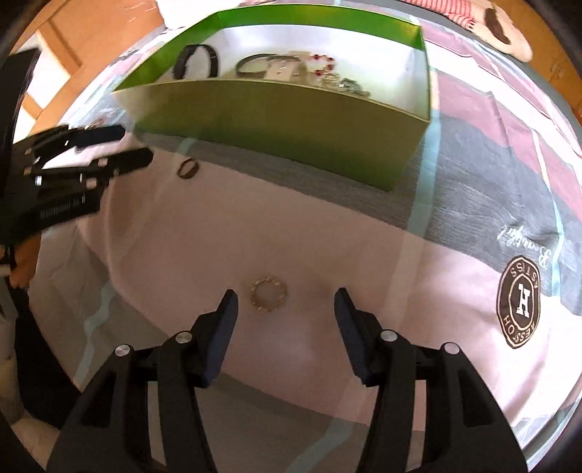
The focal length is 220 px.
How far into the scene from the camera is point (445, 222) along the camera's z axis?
0.133 meters

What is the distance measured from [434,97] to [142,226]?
0.325 meters

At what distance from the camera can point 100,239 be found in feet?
0.536

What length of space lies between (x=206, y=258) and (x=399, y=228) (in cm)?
13.3

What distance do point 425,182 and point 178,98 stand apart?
197 millimetres

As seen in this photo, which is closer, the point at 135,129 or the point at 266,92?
the point at 266,92

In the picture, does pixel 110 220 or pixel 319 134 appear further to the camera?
pixel 110 220

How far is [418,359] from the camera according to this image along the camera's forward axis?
0.065m

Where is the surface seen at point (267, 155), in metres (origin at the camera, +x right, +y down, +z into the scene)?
(-0.016, -0.064, 0.166)

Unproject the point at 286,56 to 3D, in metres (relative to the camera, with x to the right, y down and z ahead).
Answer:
(-0.001, -0.124, 0.118)

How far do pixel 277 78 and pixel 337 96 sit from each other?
0.190 feet

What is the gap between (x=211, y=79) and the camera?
0.105m

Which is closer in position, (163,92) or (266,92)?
(266,92)

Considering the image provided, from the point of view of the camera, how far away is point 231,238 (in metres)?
0.149

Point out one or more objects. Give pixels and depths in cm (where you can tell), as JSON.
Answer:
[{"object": "patchwork bedspread", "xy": [255, 226], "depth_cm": 14.9}, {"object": "small beaded ring", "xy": [268, 294]}]

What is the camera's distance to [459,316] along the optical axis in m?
0.113

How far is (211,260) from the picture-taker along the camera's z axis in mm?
146

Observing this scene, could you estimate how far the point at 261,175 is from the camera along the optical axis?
161 millimetres
